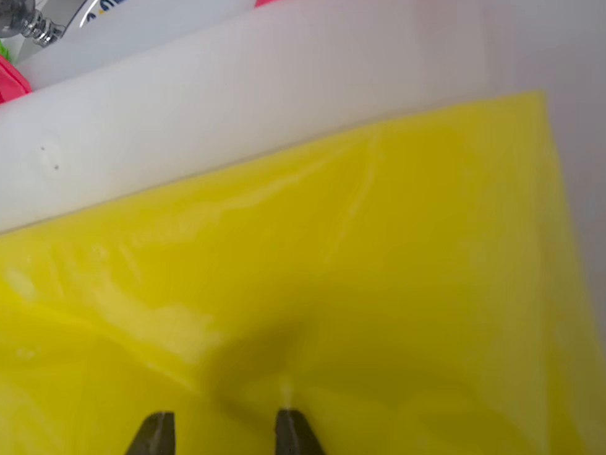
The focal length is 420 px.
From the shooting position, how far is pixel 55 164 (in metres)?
0.121

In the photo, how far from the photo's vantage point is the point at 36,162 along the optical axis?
0.398ft

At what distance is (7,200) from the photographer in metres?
0.127

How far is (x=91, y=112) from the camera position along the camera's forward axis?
11.4 cm

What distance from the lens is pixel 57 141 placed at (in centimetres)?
11.8

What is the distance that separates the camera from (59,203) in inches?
4.91

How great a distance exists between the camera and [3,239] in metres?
0.126

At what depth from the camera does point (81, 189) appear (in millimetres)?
122

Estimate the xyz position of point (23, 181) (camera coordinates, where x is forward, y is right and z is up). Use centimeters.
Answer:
(12.4, -9.4, 1.4)

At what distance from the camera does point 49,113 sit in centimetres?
11.6
